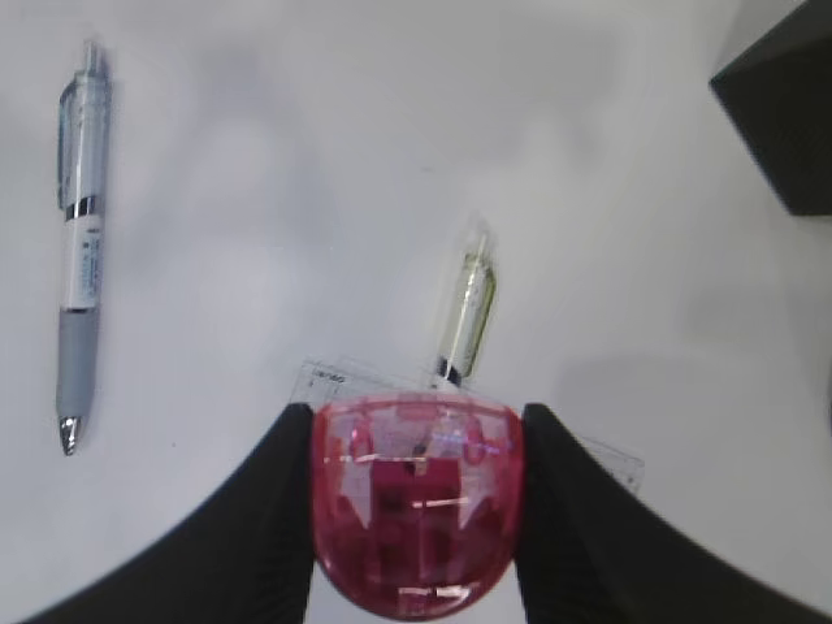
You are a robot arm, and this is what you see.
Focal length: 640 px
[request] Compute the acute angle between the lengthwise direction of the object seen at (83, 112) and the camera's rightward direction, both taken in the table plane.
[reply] 85°
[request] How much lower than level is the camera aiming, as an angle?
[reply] 79°
